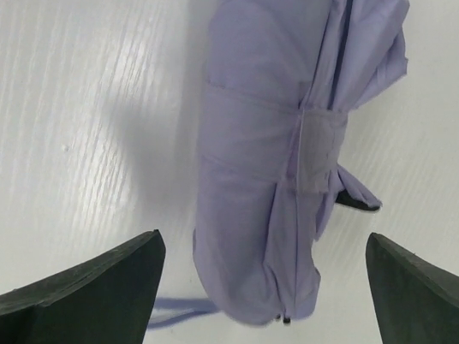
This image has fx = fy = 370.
the umbrella from gripper fingertips	0.076 m.
